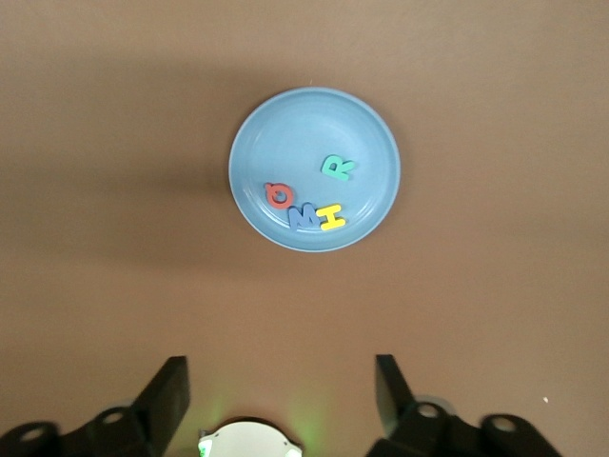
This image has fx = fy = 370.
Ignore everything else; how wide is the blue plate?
19.6 centimetres.
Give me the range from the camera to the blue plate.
42.4 centimetres.
